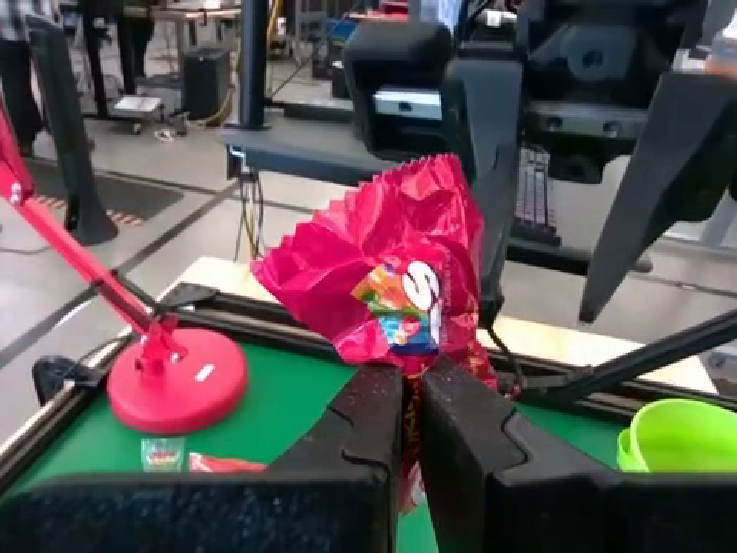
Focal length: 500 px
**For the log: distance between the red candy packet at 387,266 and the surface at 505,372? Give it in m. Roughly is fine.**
0.54m

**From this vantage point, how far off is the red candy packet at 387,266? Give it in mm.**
105mm

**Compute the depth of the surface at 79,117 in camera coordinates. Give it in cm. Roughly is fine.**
226cm

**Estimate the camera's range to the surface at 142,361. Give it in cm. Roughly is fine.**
52cm

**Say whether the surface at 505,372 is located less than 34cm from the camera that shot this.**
nope

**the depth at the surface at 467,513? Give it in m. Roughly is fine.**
0.07m

